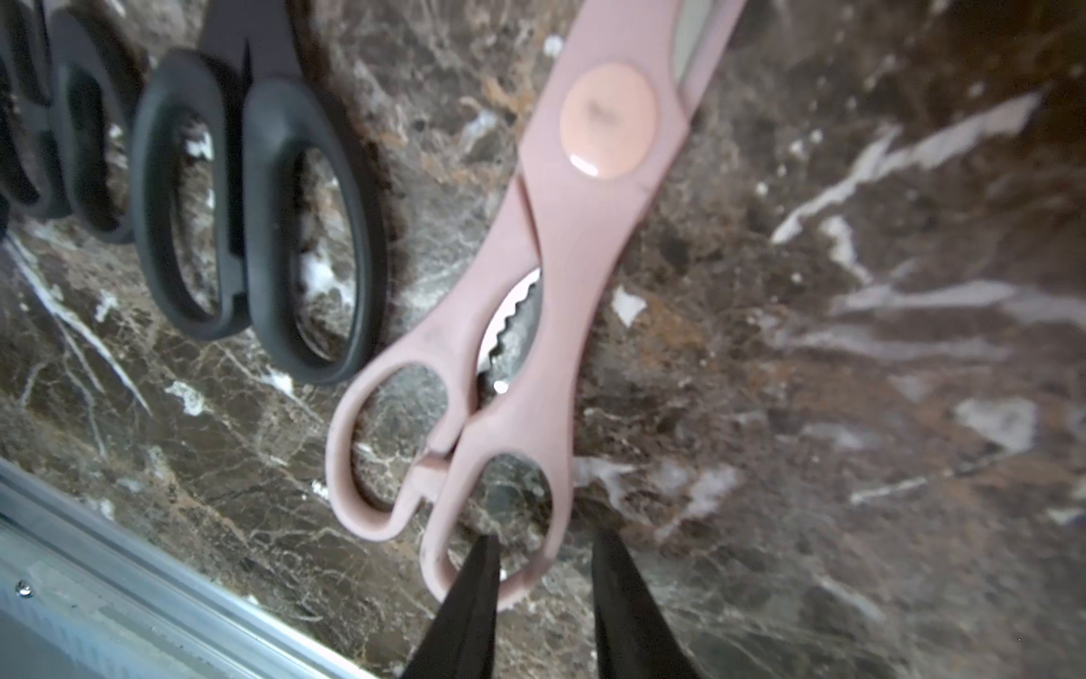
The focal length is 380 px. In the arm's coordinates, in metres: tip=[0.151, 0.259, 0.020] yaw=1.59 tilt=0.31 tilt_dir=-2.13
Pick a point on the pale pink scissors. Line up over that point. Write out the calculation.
Pale pink scissors: pixel (564, 236)
Going straight down, the gripper lands at: (545, 546)
Gap right in the picture ~ 0.004 m
Gap up in the picture ~ 0.073 m
Picture right, in the arm's axes = (cos(yaw), sin(yaw)) = (cos(1.59), sin(1.59)) = (-0.019, 1.000)
Picture up, in the arm's axes = (-sin(yaw), cos(yaw)) = (-1.000, -0.019)
Move = gap right * picture right + gap up * picture up = 0.004 * (-0.019, 1.000) + 0.073 * (-1.000, -0.019) = (-0.073, 0.003) m
Target = tip + move = (0.151, 0.259) + (-0.073, 0.003) = (0.078, 0.262) m
Length of the move = sqrt((-0.073)**2 + 0.003**2) = 0.073 m
Lined up already (within 0.02 m)? 0.073 >= 0.02, so no
